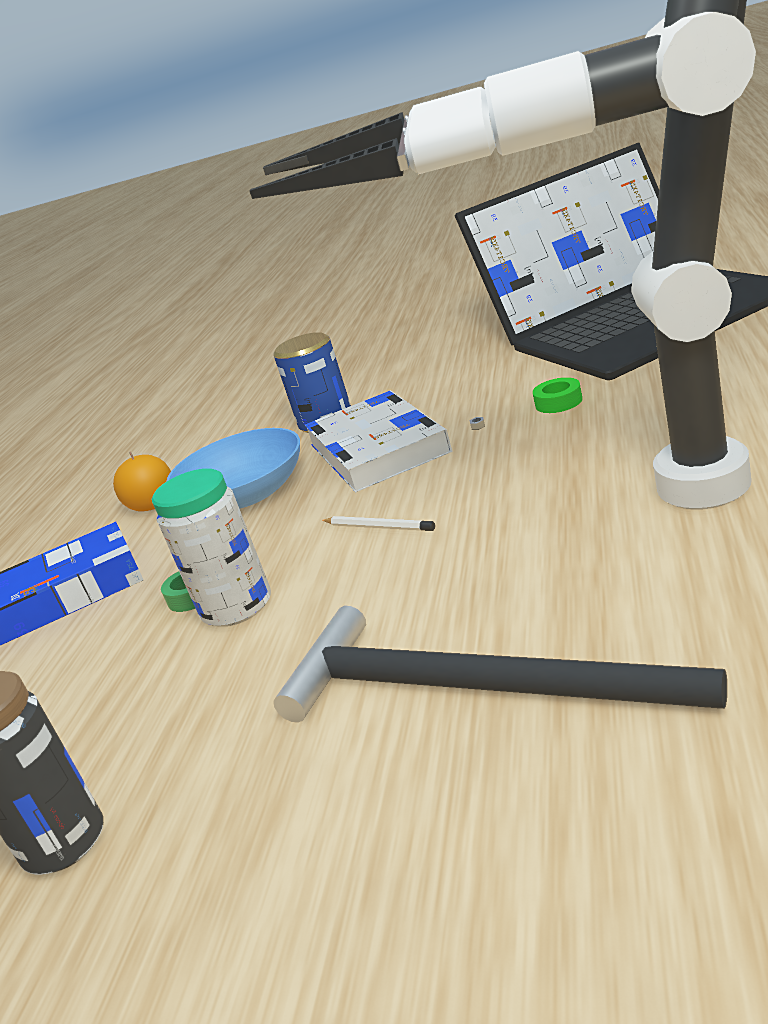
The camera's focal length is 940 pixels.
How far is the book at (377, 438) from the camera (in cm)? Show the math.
Physical size ≈ 12.6 cm
Edges: (326, 460), (428, 417)
Apparent size = √((428 − 326)² + (460 − 417)²) = 111 px
Depth = focal length × physical size / apparent size = 940 × 12.6 / 111 = 106.7 cm
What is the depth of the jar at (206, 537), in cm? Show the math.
Physical size ≈ 14.2 cm
Edges: (181, 474), (241, 622)
Apparent size = √((241 − 181)² + (622 − 474)²) = 160 px
Depth = focal length × physical size / apparent size = 940 × 14.2 / 160 = 83.4 cm
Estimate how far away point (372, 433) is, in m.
1.069
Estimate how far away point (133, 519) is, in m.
1.113
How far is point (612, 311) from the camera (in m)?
1.255
